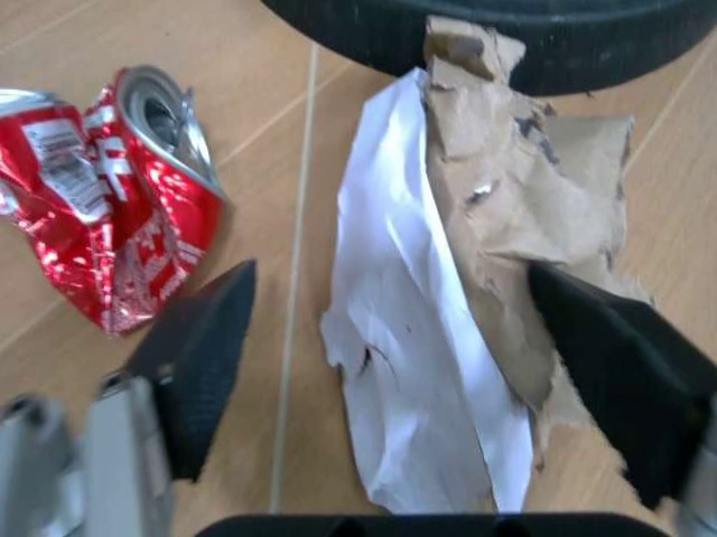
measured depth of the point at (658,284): 18 cm
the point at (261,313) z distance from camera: 17 cm
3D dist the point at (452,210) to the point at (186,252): 12 cm
